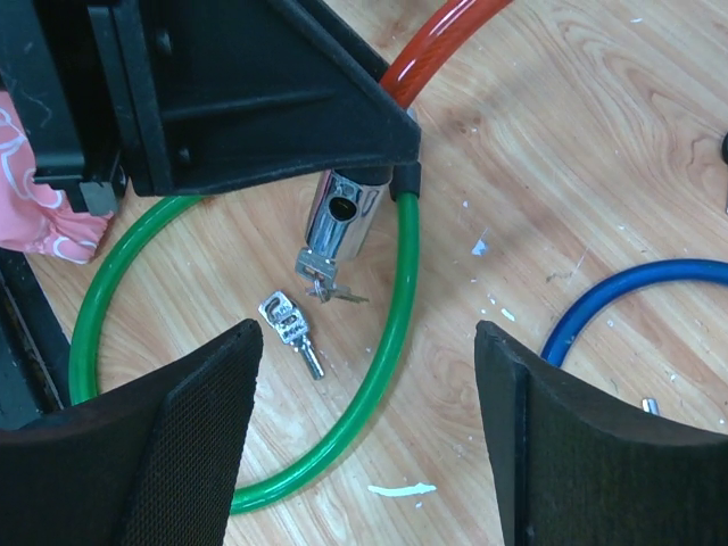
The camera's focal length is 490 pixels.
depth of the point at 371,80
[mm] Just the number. 144
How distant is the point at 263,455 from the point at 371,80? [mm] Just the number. 200
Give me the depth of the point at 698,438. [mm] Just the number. 64
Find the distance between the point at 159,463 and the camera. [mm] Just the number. 84
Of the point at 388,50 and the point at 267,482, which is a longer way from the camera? point at 388,50
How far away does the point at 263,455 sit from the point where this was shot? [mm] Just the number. 261
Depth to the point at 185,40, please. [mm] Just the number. 124
